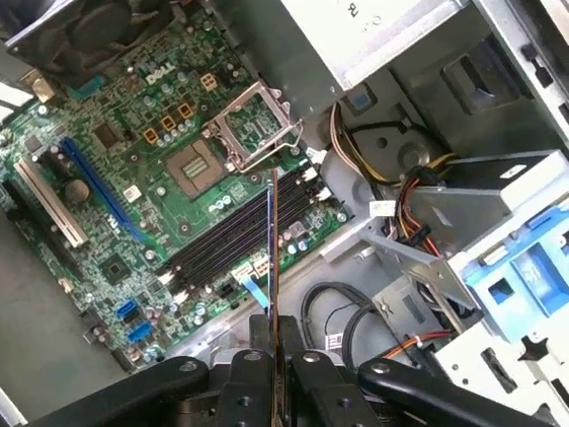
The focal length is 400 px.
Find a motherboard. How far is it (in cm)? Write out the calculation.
Pixel: (131, 182)
Edge pixels: (50, 269), (286, 104)
Size in pixels = √((286 - 50)² + (269 - 104)²) = 288 px
Actual size ≈ 24.7 cm
Distance from the camera = focal length × actual size / size in pixels = 400 × 24.7 / 288 = 34.3 cm
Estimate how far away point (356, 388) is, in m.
0.096
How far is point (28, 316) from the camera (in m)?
0.295
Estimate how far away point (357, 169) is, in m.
0.357
